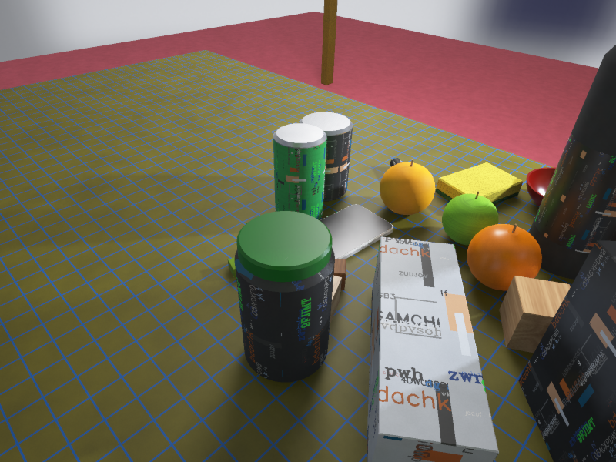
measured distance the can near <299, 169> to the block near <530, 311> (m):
0.287
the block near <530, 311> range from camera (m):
0.380
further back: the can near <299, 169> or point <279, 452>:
can near <299, 169>
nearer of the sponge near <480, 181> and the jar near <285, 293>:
jar
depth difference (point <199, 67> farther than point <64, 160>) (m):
0.440
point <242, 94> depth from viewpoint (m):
0.973
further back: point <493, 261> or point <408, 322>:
point <493, 261>
